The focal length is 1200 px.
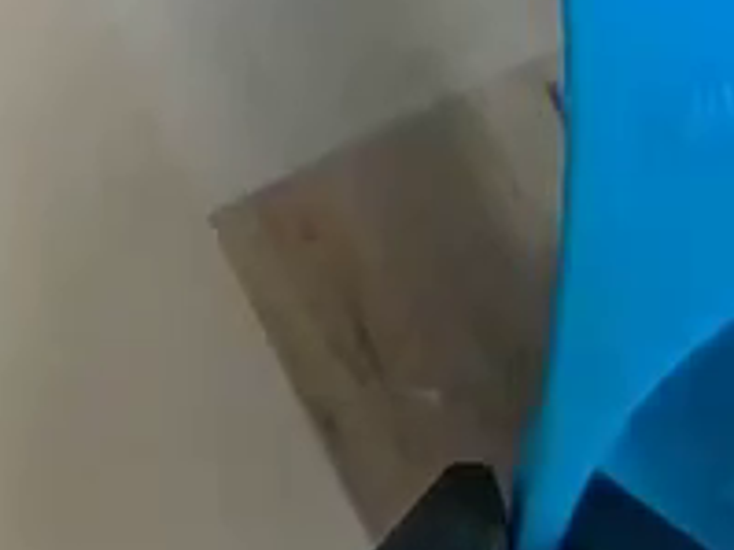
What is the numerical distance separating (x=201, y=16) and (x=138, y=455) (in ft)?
0.148

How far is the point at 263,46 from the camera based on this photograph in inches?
4.58

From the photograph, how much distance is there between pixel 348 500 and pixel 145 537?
2.2 cm

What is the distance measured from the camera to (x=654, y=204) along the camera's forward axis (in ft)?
0.282

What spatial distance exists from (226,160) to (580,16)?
46 millimetres

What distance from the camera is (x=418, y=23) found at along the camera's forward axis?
4.54 inches

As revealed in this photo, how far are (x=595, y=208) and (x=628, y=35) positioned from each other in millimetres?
12

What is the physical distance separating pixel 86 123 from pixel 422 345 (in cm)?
4.0

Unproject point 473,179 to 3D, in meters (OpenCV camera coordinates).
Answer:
(0.011, -0.009, 0.118)

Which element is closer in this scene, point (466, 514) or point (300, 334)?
point (466, 514)

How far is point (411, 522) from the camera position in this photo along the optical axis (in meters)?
0.090

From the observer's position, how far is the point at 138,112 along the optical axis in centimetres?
11.8

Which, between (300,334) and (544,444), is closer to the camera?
(544,444)

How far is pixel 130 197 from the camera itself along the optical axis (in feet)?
0.393

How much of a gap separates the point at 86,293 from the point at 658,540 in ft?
0.209

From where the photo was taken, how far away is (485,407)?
0.122 m

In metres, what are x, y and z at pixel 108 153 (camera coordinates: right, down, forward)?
(-0.025, -0.012, 0.119)

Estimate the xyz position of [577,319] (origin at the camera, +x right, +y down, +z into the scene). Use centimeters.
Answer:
(1.6, 0.3, 8.7)

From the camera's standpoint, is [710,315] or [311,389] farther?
[311,389]

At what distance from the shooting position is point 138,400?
0.407ft

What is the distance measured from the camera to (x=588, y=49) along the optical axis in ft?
0.276
